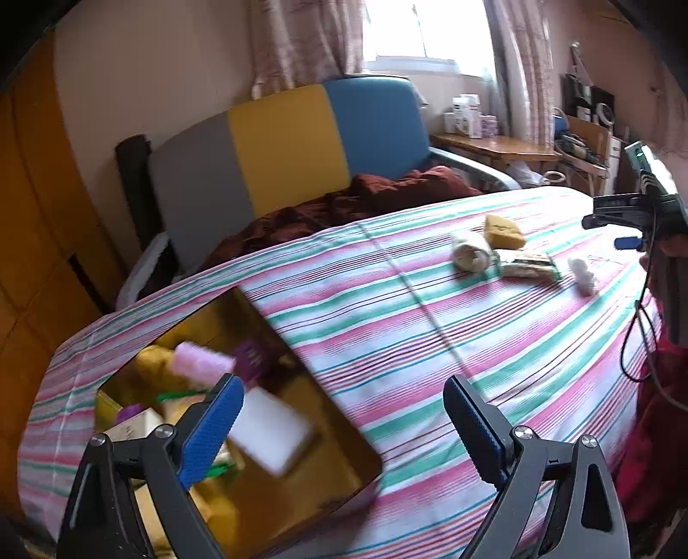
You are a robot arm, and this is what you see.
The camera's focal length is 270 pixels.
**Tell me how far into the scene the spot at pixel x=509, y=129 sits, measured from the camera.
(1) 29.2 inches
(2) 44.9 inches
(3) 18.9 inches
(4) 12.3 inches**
(2)

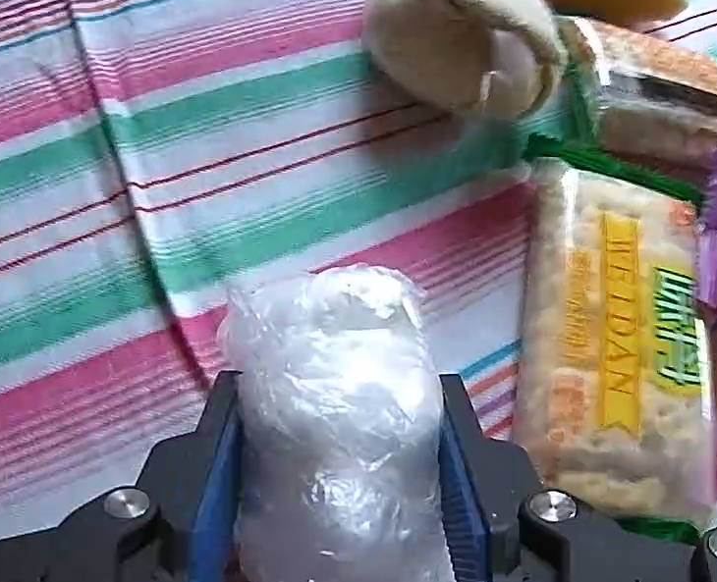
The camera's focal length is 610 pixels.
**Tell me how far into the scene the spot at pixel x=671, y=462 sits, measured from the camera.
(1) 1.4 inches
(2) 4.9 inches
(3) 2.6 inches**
(2)

